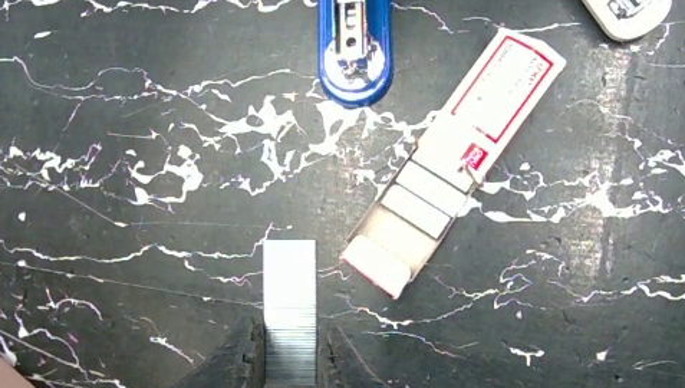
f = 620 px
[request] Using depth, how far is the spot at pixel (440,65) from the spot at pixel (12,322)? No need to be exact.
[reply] Around 27 cm
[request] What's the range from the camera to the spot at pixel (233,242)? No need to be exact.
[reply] Around 33 cm
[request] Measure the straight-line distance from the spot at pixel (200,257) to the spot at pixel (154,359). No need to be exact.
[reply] Around 6 cm
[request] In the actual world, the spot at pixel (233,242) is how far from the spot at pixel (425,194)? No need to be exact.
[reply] Around 10 cm
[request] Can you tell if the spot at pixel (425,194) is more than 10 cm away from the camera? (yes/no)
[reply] Yes
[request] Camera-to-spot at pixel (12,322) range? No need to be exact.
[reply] Around 34 cm
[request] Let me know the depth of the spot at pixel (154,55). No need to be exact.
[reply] Around 34 cm
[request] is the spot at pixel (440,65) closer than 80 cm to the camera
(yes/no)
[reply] Yes
